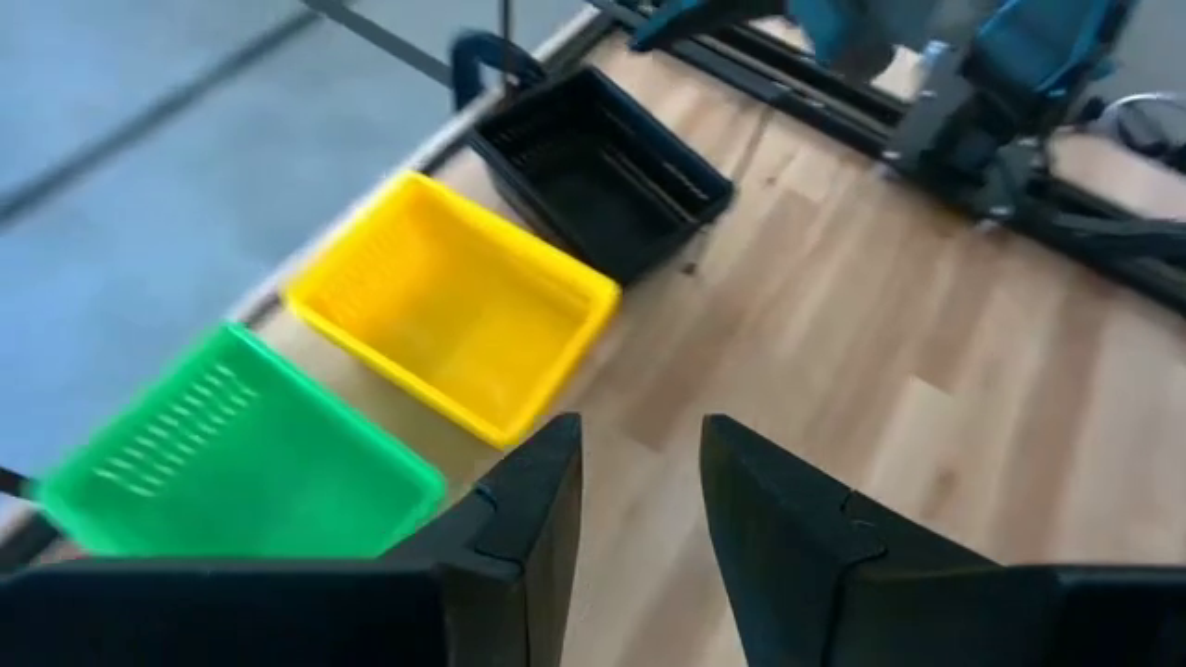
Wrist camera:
Operator: Determine whether the yellow basket at <447, 297> is wider than 0.2 m.
Robot: No.
Operator: I need to know which is nearer the camera, the green basket at <241, 469> or the black basket at <606, 184>.
Robot: The green basket is closer to the camera.
Operator: Tell me the distance between the camera and the yellow basket at <447, 297>. Use metres.
Robot: I'd say 0.406 m.
